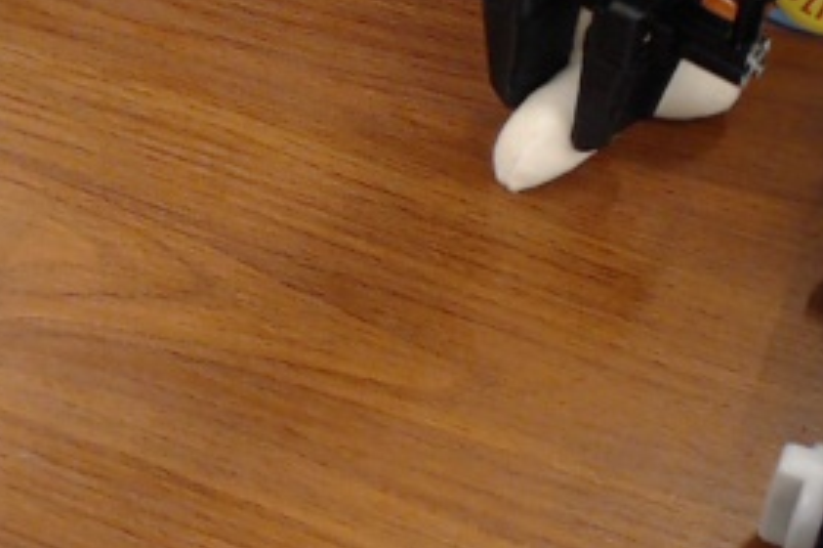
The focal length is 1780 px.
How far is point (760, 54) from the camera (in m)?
0.44
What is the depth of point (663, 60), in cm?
46.2
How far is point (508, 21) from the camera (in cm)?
48.1
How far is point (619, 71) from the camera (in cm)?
45.9
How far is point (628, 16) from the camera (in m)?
0.45
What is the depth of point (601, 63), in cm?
46.2
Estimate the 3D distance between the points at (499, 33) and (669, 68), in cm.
4.6
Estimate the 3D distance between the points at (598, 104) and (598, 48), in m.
0.02
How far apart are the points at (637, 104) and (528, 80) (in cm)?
3.2
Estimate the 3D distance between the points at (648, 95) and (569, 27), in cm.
3.1
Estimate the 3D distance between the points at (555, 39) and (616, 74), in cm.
4.3
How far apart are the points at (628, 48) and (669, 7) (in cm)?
1.4
